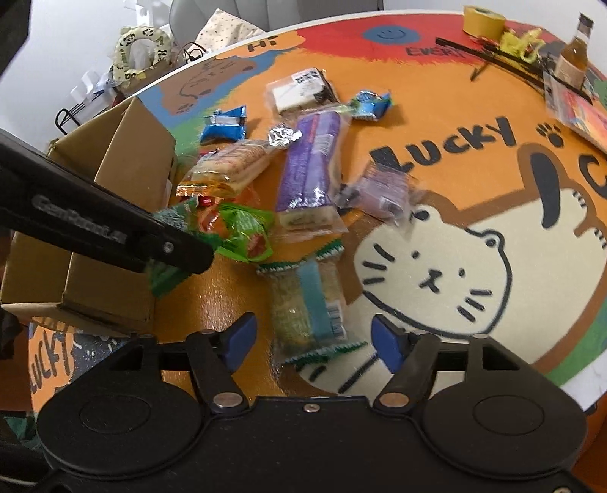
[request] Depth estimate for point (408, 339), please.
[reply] ~3.7 in.
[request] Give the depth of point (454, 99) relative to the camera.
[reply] ~10.1 in.
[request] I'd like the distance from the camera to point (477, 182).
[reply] ~8.0 in.
